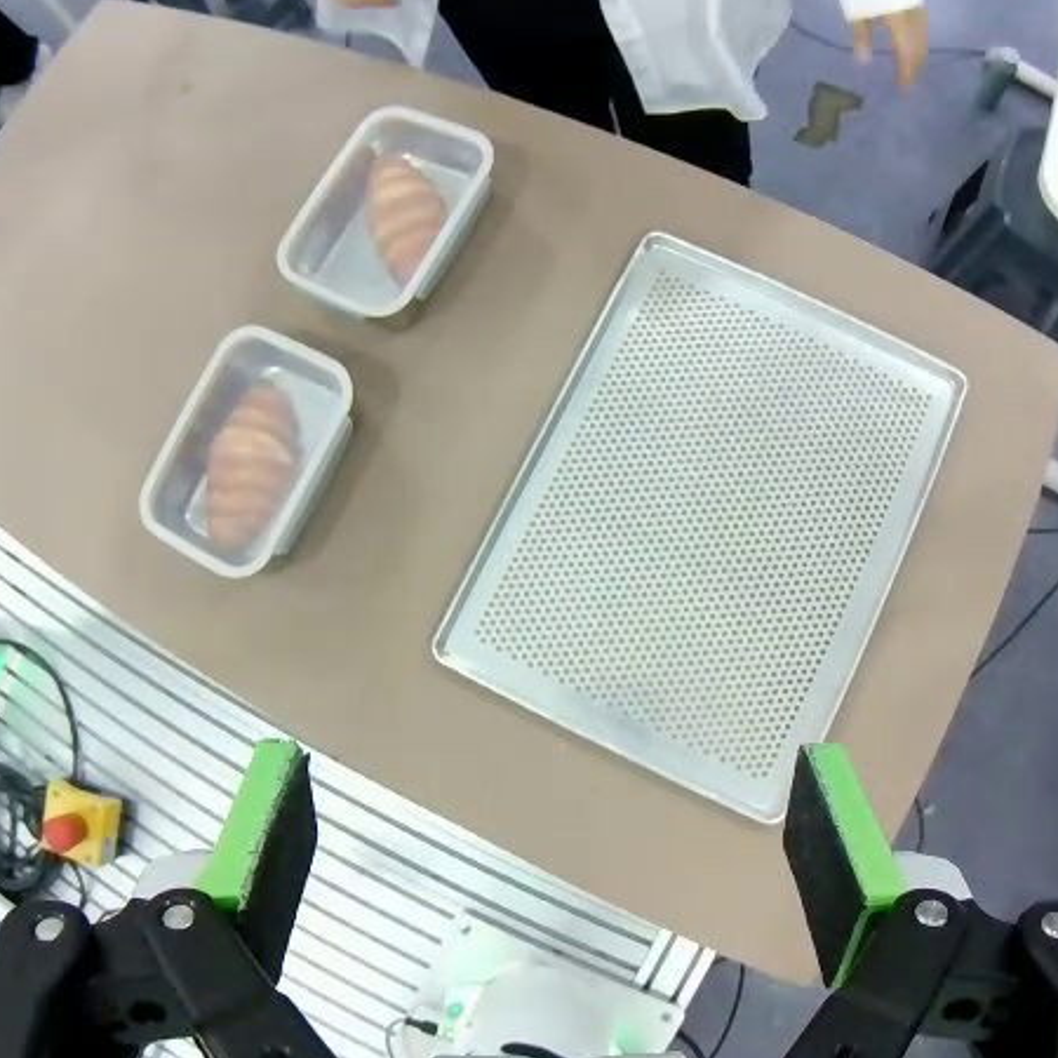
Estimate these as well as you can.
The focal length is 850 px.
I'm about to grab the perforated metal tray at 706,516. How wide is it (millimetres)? It's about 308 millimetres across.
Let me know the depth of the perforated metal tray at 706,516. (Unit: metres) Its depth is about 0.673 metres.
